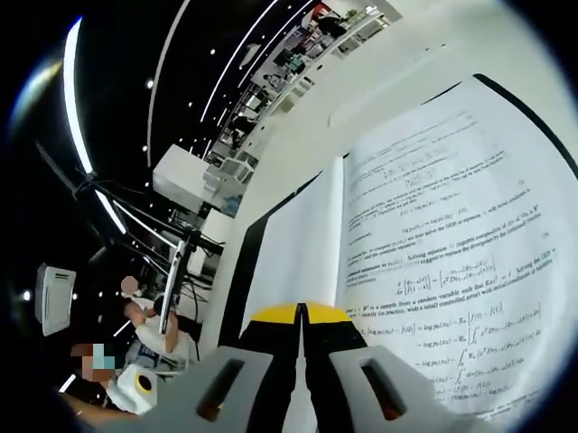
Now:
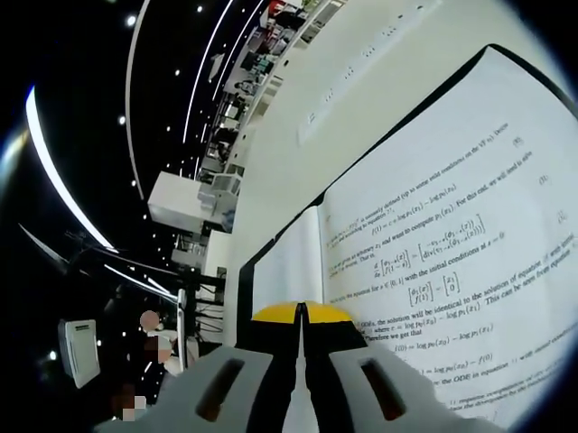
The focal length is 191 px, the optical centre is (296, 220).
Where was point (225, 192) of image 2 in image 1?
[231, 177]
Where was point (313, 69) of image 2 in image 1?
[350, 75]
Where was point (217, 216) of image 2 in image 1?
[217, 199]
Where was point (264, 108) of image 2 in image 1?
[288, 106]
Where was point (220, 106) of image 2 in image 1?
[244, 95]
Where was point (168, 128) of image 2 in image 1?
[190, 104]
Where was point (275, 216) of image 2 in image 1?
[300, 176]
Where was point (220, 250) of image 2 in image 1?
[218, 228]
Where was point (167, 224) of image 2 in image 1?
[167, 196]
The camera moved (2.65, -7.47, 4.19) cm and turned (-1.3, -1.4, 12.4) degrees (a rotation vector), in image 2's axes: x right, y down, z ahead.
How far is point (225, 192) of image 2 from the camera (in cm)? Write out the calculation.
In image 1: (231, 177)
Lens distortion: small
Without the rotation = (231, 177) rotated by (1.3, 1.4, -12.4) degrees = (228, 187)
Parallax in y = 187 − 192 = -5 px, too small to triangulate
Depth ≈ 322.1 cm
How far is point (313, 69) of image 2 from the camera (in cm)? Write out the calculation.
In image 1: (350, 75)
Lens distortion: too large to triangulate
Depth ≈ 32.2 cm
